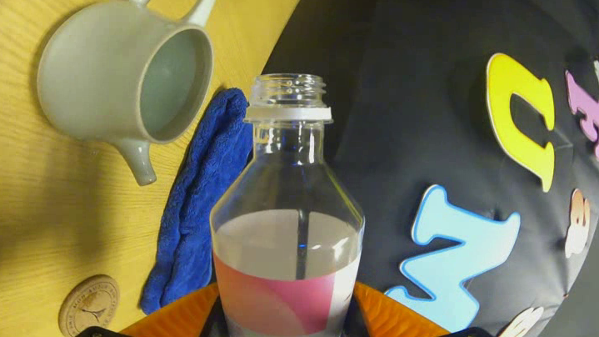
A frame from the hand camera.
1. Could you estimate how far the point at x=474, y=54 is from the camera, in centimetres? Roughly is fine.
43cm
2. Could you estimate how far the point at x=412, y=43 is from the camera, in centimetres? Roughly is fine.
43cm
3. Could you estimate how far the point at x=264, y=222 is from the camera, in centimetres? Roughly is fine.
8cm
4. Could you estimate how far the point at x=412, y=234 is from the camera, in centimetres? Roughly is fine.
40cm
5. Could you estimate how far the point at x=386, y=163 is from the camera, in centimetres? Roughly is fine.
41cm
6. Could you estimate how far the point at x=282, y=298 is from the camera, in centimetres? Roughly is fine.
8cm
